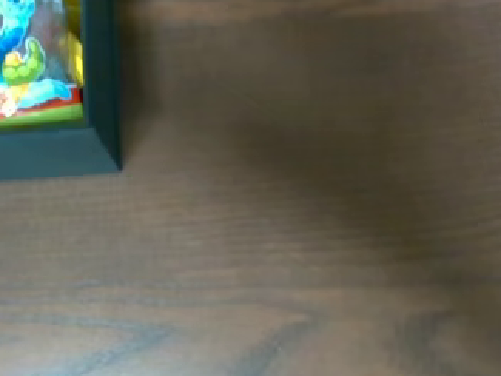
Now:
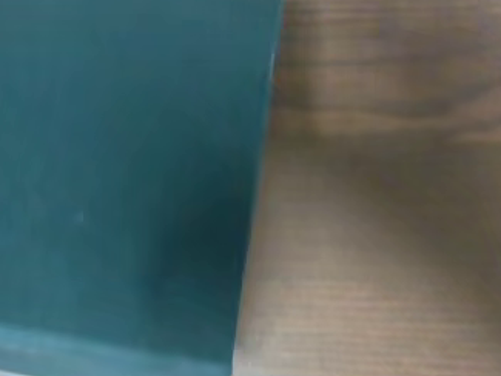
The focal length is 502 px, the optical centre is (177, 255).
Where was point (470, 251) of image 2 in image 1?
[364, 122]
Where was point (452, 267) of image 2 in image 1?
[348, 139]
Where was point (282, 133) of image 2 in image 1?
[170, 26]
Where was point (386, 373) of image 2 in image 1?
[294, 249]
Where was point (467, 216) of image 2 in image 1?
[358, 88]
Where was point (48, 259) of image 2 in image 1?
moved
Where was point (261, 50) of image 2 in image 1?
out of view
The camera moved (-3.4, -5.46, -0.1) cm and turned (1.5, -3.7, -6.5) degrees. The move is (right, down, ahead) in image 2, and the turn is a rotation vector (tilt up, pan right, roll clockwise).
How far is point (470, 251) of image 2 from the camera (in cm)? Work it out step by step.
Same point in image 1: (364, 122)
Lens distortion: small
Corrected for the turn = (364, 122) rotated by (-1.5, 3.7, 6.5) degrees = (414, 157)
Disparity in y = 157 - 251 = -94 px
Pixels from centre = 157 - 255 = -98 px
Depth = (focal length * move down - pixels from centre * move ahead) / disparity = (502 * (-5.46) - (-98) * (-0.1)) / (-94) = (-2740.92 - 9.8) / (-94) = -2750.72 / (-94) = 29.3 cm
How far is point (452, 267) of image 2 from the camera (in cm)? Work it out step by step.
Same point in image 1: (348, 139)
Lens distortion: small
Corrected for the turn = (348, 139) rotated by (-1.5, 3.7, 6.5) degrees = (396, 172)
Disparity in y = 172 - 267 = -95 px
Pixels from centre = 172 - 255 = -83 px
Depth = (focal length * move down - pixels from centre * move ahead) / disparity = (502 * (-5.46) - (-83) * (-0.1)) / (-95) = (-2740.92 - 8.3) / (-95) = -2749.22 / (-95) = 28.9 cm
